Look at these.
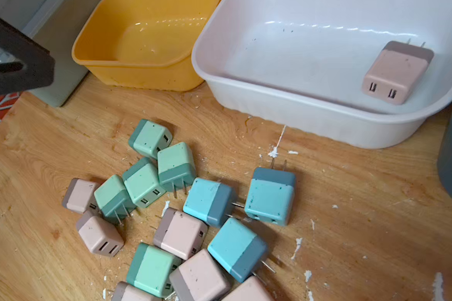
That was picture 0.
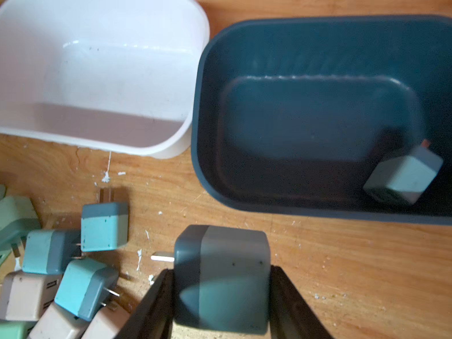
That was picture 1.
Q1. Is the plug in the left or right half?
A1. left

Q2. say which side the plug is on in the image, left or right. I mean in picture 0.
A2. right

